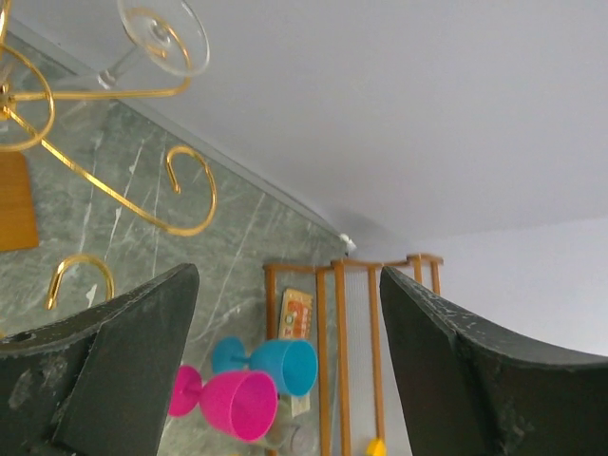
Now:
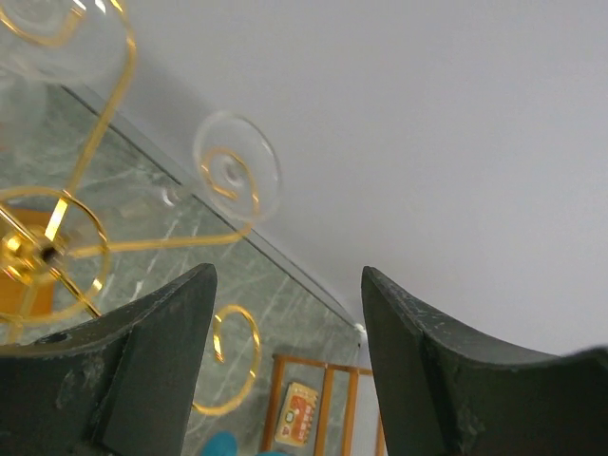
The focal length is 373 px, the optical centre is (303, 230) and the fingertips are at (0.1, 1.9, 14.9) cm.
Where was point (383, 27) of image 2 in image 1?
out of view
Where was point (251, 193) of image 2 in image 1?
[180, 48]
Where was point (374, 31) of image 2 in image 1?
out of view
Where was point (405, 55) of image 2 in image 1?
out of view
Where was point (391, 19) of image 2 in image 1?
out of view
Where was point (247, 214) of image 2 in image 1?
[181, 67]
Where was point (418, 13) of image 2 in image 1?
out of view
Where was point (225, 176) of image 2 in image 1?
[153, 36]
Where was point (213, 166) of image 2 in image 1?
[141, 28]
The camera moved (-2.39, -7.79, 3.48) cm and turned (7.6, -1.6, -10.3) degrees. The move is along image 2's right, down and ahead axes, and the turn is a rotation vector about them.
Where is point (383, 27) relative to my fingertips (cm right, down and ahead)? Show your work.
Match in image 1: out of view, so can't triangulate
Estimated depth ≈ 31.3 cm
Right of the camera ≈ 6.8 cm
Down from the camera ≈ -17.3 cm
Offset = (right, down, depth) − fingertips = (6.8, -17.3, 31.3) − (0.1, 1.9, 14.9) = (6.7, -19.2, 16.4) cm
Between the fingers? no
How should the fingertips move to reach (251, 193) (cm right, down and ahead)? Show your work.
Match in image 1: (180, 48)
Lens distortion: small
Without the rotation = (180, 48) rotated by (-7.6, 1.6, 10.3) degrees = (226, 90)
Disparity in y = 90 − 193 = -103 px
Pixels from centre = 90 − 230 = -140 px
Depth = (focal length × move down − pixels from centre × move ahead) / disparity = (373 × (-7.79) − (-140) × 3.48) / (-103) = (-2905.67 − (-487.2)) / (-103) = -2418.47 / (-103) = 23.5 cm
Right of the camera = (x − centre x) × depth / focal length = (251 − 303) × 23.5 / 373 = -3.3 cm
Down from the camera = (y − centre y) × depth / focal length = (193 − 230) × 23.5 / 373 = -2.3 cm
Offset = (right, down, depth) − fingertips = (-3.3, -2.3, 23.5) − (0.1, 1.9, 14.9) = (-3.4, -4.2, 8.6) cm
Between the fingers? no
